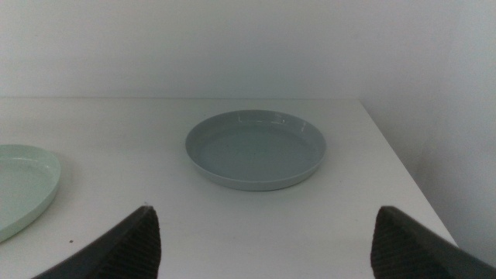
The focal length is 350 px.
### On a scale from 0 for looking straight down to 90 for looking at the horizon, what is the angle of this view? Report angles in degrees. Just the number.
60

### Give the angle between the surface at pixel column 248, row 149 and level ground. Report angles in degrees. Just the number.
2

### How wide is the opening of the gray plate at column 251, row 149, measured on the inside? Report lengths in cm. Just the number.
17.4

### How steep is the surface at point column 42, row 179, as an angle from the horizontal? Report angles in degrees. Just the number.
2

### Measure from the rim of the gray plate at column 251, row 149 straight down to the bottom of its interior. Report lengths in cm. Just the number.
1.7

